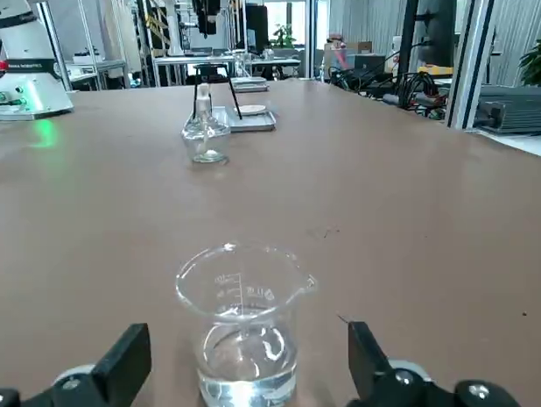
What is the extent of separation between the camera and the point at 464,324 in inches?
8.59

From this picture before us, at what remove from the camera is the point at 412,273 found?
269 mm

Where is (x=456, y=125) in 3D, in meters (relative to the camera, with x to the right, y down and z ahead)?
(0.368, -0.153, 0.667)

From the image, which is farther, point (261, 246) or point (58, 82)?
point (58, 82)

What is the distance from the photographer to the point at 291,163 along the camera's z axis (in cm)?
52.3

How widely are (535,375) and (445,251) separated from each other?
4.84 inches

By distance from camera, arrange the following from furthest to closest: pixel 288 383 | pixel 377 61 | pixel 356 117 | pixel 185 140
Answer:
pixel 377 61 → pixel 356 117 → pixel 185 140 → pixel 288 383

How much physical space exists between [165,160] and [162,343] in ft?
1.289

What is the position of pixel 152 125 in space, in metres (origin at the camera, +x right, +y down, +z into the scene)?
(-0.283, -0.186, 0.814)

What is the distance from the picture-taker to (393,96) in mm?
1019

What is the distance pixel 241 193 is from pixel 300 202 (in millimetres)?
78

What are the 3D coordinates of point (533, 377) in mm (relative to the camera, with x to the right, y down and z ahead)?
(143, 95, 183)

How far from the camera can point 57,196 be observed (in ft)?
1.403

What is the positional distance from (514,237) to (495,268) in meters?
0.066

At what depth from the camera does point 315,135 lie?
67.9cm

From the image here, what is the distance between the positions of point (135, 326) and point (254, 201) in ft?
0.905

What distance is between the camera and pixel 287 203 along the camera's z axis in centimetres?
39.3

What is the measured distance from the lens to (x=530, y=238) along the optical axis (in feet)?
1.021

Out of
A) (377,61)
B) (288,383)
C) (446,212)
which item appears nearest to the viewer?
(288,383)

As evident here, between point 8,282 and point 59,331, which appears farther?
point 8,282

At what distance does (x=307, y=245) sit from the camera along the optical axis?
1.019 ft

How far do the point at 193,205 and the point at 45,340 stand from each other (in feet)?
0.679

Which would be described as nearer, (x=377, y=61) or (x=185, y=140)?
(x=185, y=140)
